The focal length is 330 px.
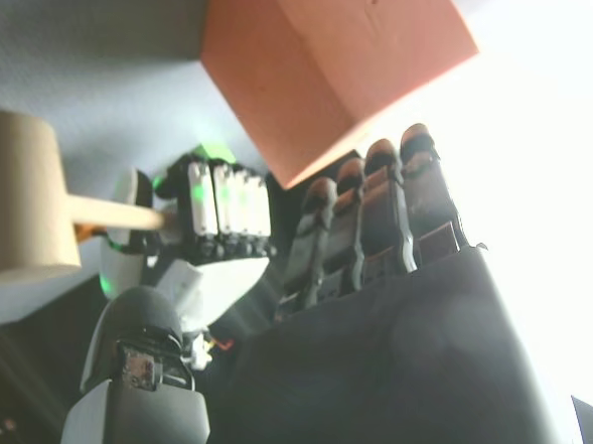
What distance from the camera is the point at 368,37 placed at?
157 millimetres

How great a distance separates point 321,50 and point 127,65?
115 mm

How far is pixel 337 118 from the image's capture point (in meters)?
0.15

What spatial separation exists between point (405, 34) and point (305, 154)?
76mm

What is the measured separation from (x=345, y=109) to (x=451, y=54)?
7.5 centimetres

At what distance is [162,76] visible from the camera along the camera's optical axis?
0.738 ft

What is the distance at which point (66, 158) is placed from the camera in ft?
0.81

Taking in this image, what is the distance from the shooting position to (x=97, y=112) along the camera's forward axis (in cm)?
21.8

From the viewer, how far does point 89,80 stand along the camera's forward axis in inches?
7.38

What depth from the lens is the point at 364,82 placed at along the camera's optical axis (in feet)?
0.49

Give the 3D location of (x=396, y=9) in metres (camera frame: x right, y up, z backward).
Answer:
(0.049, 0.104, -0.165)

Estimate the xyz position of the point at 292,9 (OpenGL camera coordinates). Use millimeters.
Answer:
(-1, 90, -147)

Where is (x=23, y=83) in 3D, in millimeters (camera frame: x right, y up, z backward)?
(-124, 63, -163)

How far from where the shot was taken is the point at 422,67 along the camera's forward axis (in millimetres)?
164

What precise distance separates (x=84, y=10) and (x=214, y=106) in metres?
0.18

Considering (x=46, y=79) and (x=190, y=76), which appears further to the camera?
(x=190, y=76)

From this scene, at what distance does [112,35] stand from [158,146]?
0.16 m

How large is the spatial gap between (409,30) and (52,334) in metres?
0.85

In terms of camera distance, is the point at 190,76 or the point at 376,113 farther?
the point at 190,76

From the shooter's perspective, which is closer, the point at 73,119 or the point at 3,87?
the point at 3,87

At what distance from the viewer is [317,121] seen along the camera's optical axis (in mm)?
165
